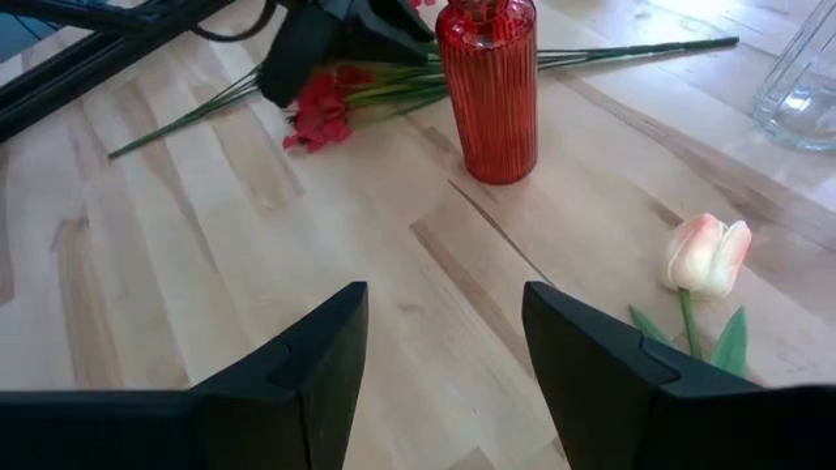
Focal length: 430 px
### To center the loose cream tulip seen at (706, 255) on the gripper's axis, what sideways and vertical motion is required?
right 133 millimetres, down 29 millimetres

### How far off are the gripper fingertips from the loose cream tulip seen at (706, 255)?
166 millimetres

